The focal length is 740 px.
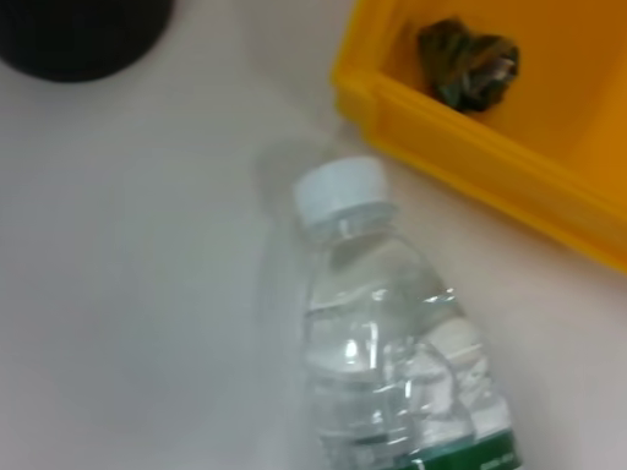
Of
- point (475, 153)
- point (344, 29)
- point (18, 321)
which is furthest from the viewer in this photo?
point (344, 29)

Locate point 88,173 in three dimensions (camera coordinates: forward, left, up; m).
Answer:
(0.283, 0.085, 0.023)

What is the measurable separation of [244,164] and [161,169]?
32mm

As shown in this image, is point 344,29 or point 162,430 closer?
point 162,430

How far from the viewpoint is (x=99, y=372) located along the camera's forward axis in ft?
0.86

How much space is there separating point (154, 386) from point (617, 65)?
222mm

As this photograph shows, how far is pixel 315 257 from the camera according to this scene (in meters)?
0.28

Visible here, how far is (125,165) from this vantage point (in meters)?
0.28

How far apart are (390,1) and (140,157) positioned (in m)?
0.12

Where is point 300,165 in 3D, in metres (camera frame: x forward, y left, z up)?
(0.288, 0.005, 0.027)

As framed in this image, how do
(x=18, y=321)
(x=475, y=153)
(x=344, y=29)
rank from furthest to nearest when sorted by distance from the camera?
(x=344, y=29) → (x=18, y=321) → (x=475, y=153)

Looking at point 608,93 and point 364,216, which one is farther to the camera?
point 608,93

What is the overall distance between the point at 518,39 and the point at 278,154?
0.361 feet

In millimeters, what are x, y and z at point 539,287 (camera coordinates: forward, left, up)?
(279, -85, -20)

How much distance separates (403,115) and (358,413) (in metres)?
0.09

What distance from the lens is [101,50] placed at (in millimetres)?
276

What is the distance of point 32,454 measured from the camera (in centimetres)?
25.5

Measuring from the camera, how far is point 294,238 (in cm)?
28.0

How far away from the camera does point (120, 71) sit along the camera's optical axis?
0.29 metres

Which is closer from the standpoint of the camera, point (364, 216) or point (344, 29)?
point (364, 216)

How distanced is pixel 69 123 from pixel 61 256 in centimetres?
5.3

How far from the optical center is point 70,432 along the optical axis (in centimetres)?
25.7

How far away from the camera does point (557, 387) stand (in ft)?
0.88
